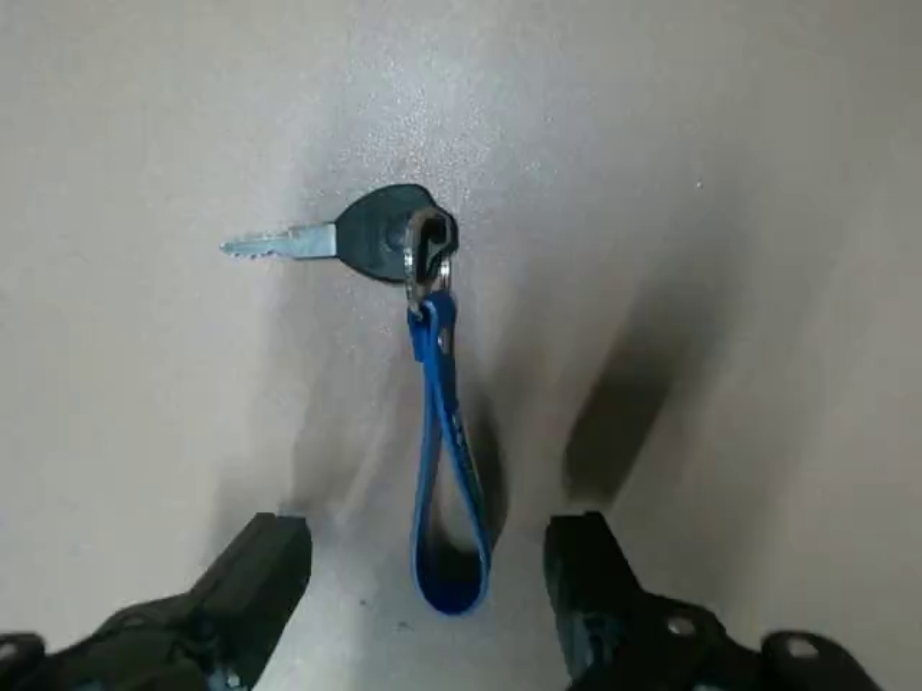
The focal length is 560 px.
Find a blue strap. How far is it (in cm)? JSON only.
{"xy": [453, 576], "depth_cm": 17.4}
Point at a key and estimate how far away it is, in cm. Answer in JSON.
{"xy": [363, 238], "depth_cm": 15.5}
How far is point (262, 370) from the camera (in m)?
0.164
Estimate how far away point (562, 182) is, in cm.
15.5
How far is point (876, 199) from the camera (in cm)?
15.5
